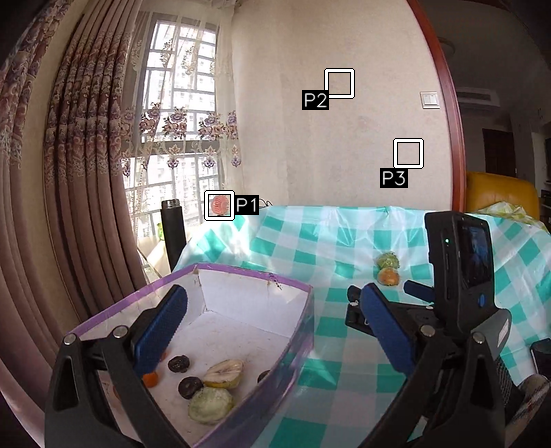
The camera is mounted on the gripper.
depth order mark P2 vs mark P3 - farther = mark P2
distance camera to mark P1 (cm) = 93.3
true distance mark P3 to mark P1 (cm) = 91.0
